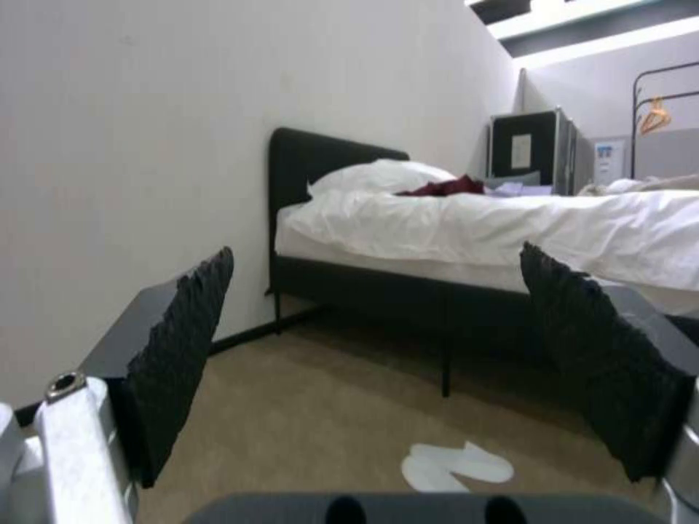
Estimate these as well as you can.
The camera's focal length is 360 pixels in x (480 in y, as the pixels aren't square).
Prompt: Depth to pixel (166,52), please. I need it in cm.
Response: 142.9

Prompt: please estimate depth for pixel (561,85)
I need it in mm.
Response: 5182

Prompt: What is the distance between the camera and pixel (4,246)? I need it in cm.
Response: 111.2

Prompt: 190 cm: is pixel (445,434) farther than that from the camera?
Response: No.

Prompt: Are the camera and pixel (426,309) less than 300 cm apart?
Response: Yes.

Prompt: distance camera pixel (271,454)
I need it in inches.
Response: 41.4

